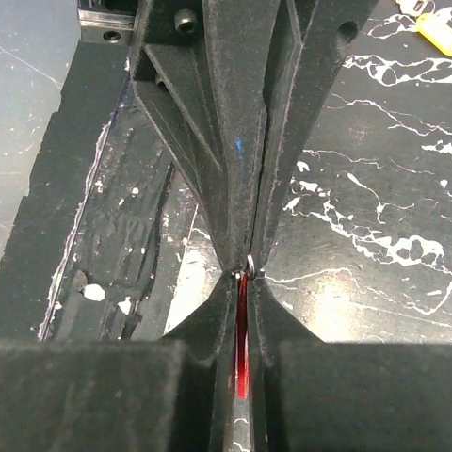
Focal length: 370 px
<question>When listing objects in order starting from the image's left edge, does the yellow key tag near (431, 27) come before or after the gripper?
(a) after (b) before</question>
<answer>(a)</answer>
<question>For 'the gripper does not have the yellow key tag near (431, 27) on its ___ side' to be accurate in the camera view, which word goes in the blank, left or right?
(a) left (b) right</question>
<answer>(a)</answer>
